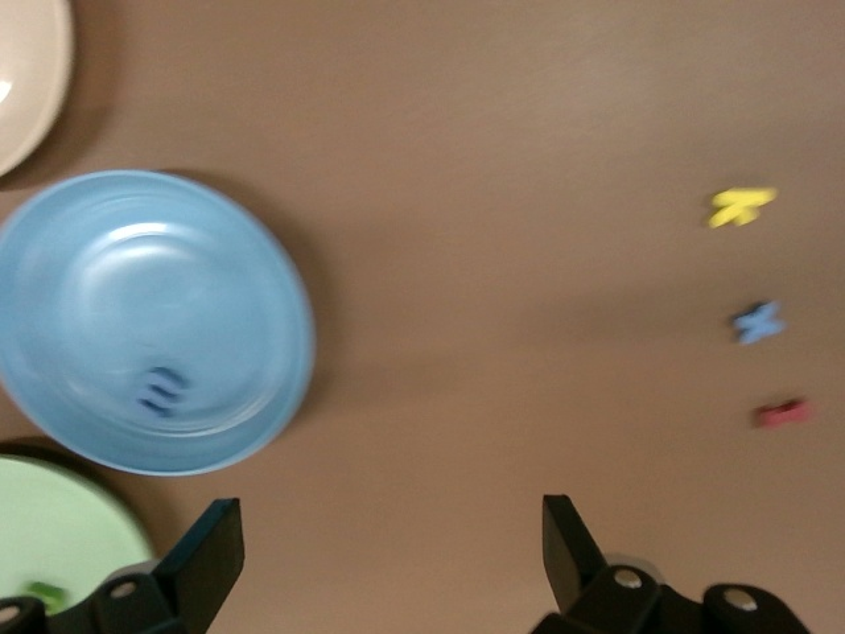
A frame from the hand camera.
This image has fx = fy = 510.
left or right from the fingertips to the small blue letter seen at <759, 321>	right
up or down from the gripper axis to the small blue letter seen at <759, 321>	up
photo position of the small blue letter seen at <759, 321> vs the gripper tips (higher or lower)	higher
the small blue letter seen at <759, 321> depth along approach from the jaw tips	189mm
